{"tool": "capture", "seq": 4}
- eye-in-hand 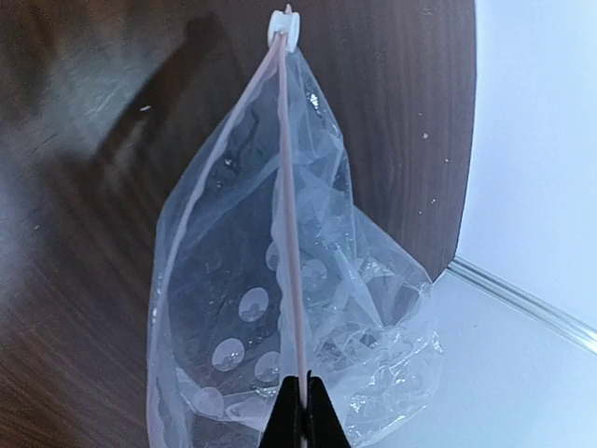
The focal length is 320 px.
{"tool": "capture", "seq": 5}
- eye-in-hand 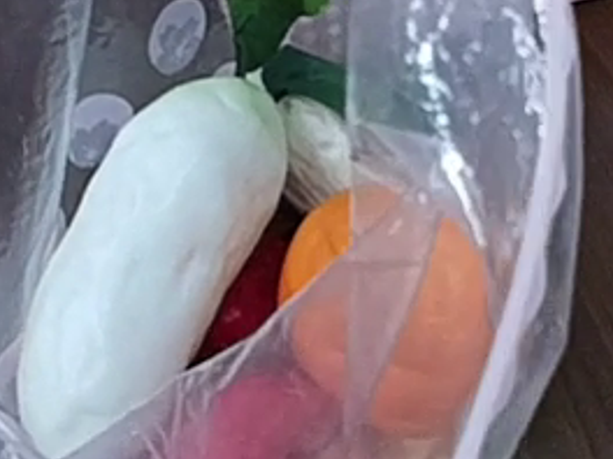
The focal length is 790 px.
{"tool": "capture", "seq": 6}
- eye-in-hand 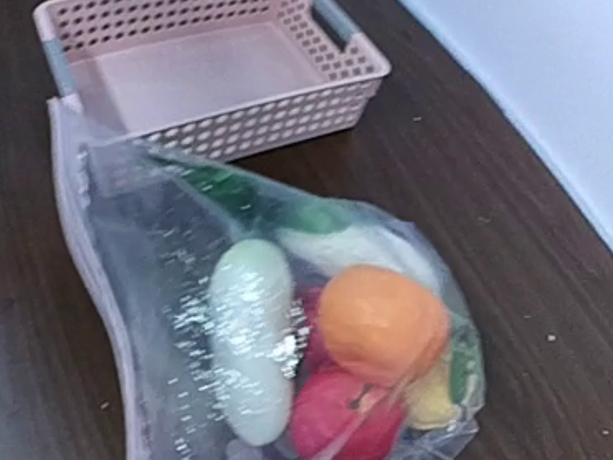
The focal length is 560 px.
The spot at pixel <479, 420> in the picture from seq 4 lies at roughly 404 mm from the camera.
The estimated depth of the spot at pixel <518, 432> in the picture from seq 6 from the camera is 428 mm.
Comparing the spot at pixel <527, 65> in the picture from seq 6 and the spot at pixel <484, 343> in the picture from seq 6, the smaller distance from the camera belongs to the spot at pixel <484, 343> in the picture from seq 6.
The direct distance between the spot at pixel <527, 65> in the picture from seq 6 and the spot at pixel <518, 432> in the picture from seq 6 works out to 446 mm.
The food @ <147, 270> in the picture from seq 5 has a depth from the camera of 206 mm.
